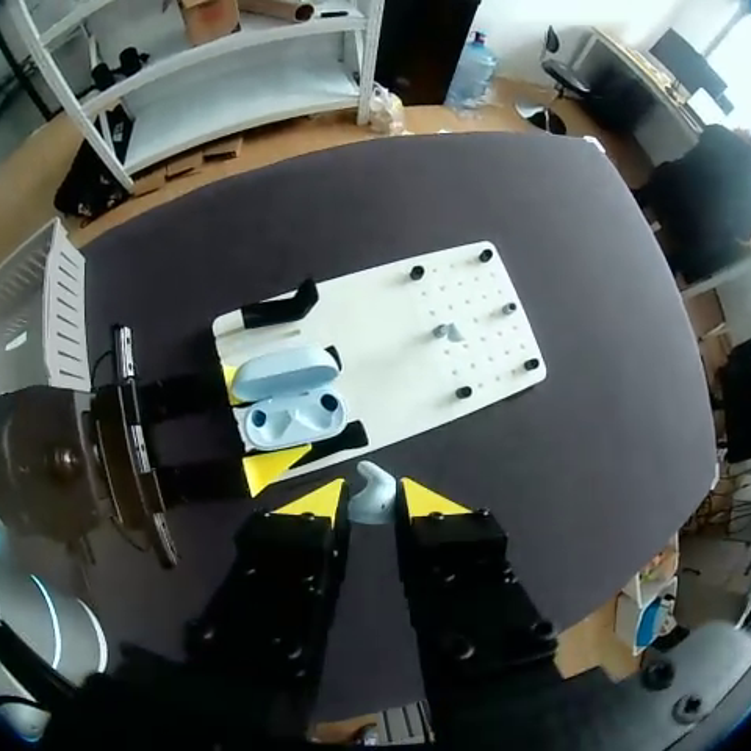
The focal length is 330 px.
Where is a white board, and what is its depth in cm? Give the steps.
Pixel: (404, 374)
Edges: (353, 274), (407, 436)
Apparent span = √((407 − 353)² + (436 − 274)²) = 171 px
Physical span ≈ 15.7 cm
Distance = focal length × physical span ÷ apparent span = 330 × 15.7 ÷ 171 = 30.3 cm
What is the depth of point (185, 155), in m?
1.06
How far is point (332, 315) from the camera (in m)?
0.29
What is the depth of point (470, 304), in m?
0.31
